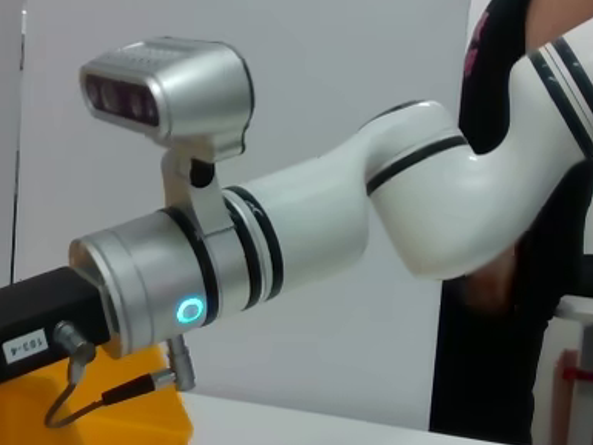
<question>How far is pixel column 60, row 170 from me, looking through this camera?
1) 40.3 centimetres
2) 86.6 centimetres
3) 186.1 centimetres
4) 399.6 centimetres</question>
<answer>2)</answer>
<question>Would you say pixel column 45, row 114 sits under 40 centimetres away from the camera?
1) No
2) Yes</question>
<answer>1)</answer>
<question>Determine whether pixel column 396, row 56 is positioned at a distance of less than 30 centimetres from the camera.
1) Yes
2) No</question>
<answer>2)</answer>
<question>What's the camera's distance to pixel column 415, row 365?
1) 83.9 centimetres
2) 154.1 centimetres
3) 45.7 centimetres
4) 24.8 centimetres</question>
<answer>1)</answer>
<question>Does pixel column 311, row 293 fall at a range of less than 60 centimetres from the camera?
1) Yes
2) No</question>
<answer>2)</answer>
